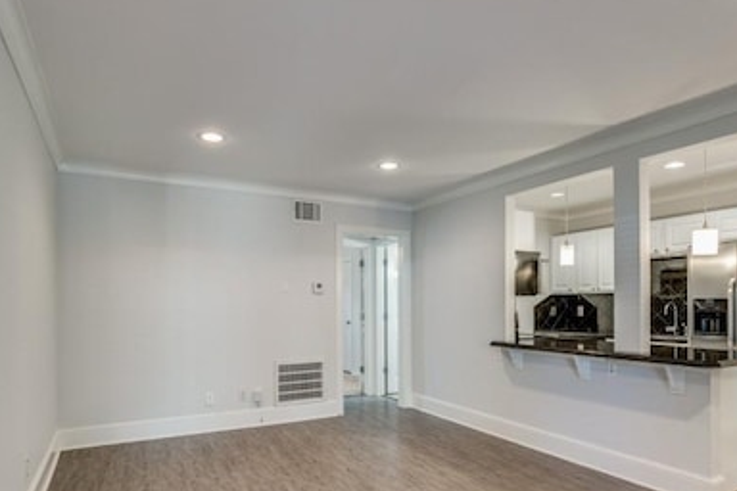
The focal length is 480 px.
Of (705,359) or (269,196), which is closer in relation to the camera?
(705,359)

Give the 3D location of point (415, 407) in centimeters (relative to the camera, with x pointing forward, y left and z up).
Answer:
(557, -57, -198)

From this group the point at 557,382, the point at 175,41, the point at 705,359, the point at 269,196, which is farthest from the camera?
the point at 269,196

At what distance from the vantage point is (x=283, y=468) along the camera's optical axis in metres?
3.53

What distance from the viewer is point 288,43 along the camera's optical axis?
7.98 ft

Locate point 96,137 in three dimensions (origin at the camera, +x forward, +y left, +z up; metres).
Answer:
(3.68, 2.02, 0.77)

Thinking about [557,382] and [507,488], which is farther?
[557,382]

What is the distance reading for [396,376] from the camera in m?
6.60

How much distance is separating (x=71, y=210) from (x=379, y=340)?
13.1 ft

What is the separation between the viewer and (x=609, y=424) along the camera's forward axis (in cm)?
353

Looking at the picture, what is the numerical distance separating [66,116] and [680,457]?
15.4ft

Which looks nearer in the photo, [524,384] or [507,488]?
[507,488]

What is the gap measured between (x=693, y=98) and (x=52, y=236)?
4.67m

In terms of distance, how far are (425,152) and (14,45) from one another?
2.71 m

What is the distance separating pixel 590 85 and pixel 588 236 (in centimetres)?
367

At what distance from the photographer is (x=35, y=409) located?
9.51 feet

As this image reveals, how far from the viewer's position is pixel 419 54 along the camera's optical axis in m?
2.54

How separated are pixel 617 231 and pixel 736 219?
189cm

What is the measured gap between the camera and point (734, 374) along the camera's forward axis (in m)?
3.13

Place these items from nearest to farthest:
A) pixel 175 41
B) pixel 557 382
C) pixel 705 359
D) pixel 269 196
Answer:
pixel 175 41 < pixel 705 359 < pixel 557 382 < pixel 269 196

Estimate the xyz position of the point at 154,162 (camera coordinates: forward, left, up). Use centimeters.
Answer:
(430, 187, 69)

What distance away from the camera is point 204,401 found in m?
4.57

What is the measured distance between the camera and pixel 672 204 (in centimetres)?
550
